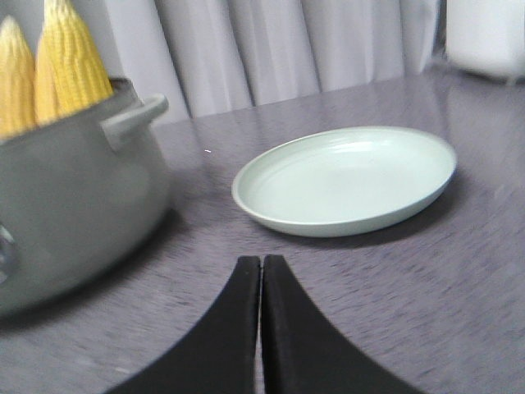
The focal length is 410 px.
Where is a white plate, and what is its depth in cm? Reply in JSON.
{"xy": [353, 180], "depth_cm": 39.3}
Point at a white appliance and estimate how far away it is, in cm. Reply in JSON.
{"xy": [486, 29], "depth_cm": 55.4}
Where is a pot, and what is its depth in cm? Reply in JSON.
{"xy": [84, 185], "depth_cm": 30.5}
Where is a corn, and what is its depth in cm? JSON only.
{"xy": [17, 61], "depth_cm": 42.3}
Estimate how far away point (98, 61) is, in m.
0.38
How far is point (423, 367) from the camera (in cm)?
20.9
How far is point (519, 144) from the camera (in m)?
0.40
